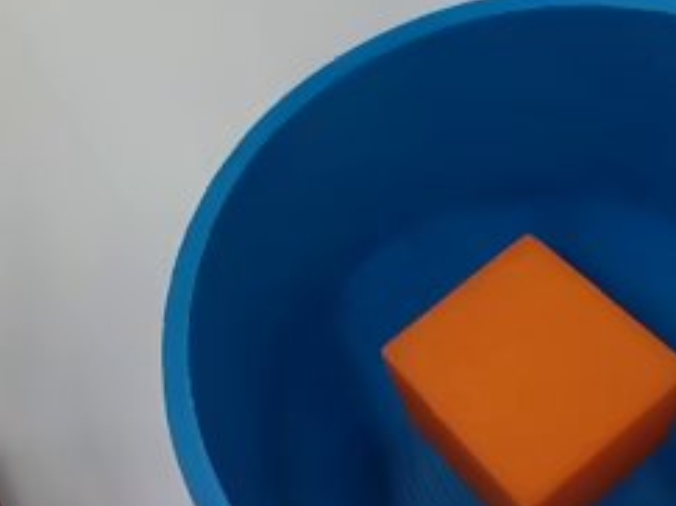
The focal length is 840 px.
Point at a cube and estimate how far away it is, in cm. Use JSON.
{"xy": [535, 379], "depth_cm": 21.2}
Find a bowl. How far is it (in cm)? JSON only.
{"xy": [218, 226], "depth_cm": 20.9}
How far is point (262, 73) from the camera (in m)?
0.37
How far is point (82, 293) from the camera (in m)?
0.33
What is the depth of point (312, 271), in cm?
26.1
